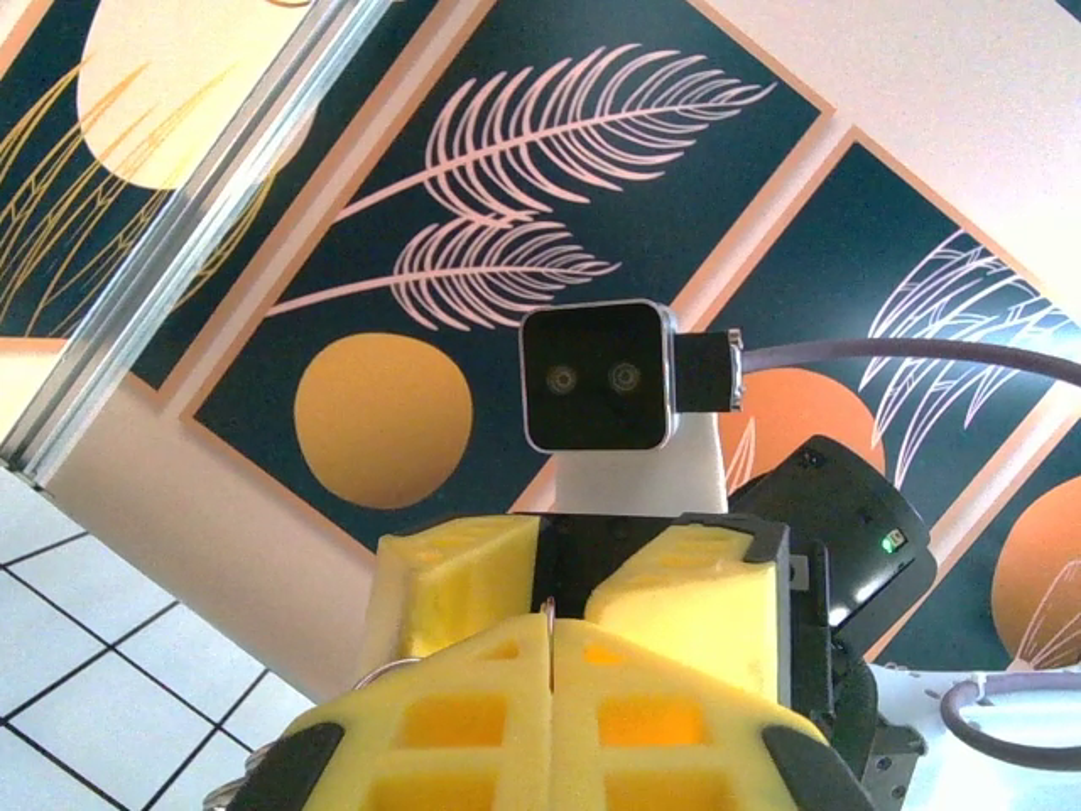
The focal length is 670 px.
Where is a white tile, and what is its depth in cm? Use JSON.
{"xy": [107, 722], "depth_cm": 44.5}
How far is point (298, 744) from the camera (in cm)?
6.1
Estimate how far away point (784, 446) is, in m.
0.67
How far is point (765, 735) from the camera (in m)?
0.06
